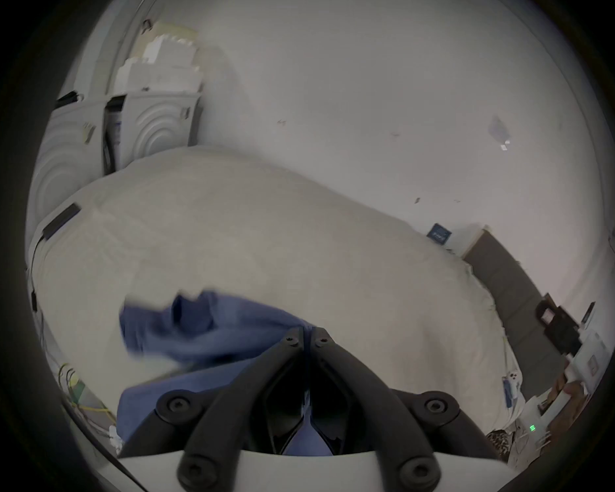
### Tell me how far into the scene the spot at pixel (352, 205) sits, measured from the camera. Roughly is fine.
The estimated depth of the spot at pixel (352, 205) from the camera is 97 centimetres.

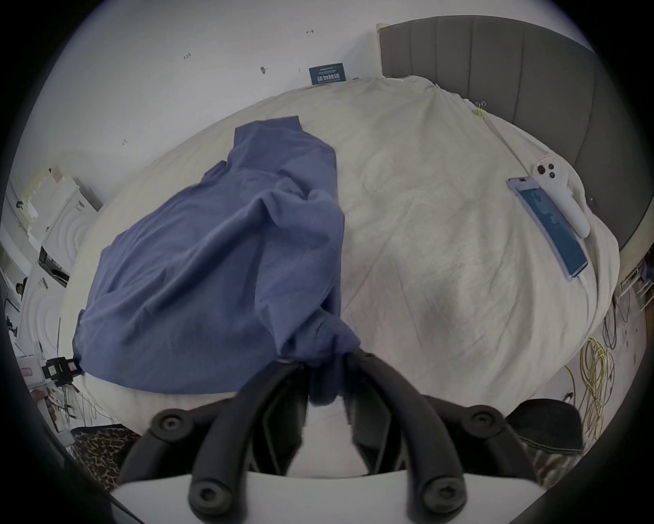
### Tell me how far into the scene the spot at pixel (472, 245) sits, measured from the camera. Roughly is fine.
The estimated depth of the spot at pixel (472, 245) from the camera is 14 centimetres.

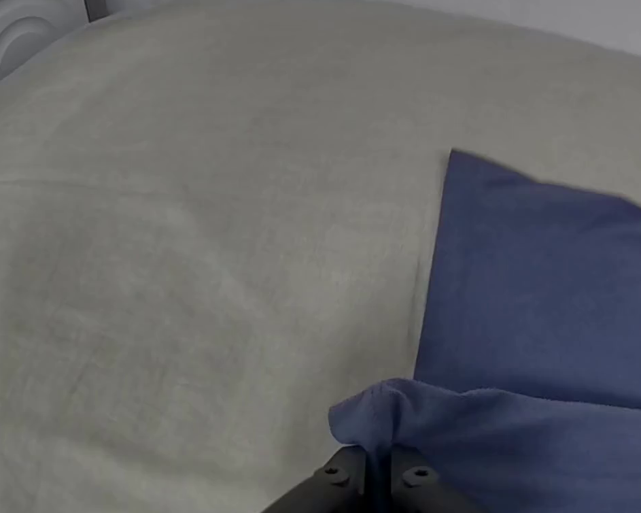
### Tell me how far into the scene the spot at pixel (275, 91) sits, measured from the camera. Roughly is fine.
The estimated depth of the spot at pixel (275, 91) from the camera is 37 centimetres.

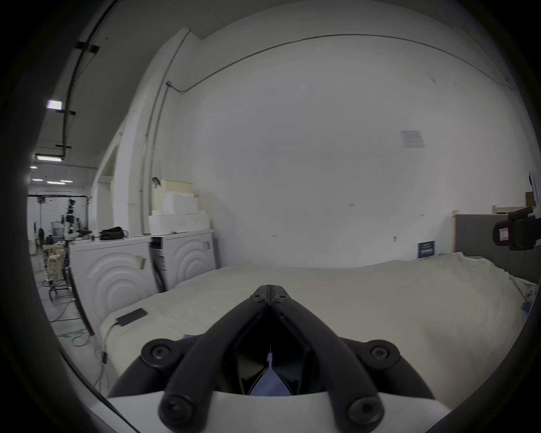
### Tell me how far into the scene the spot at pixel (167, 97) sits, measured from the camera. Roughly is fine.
The estimated depth of the spot at pixel (167, 97) from the camera is 168 centimetres.

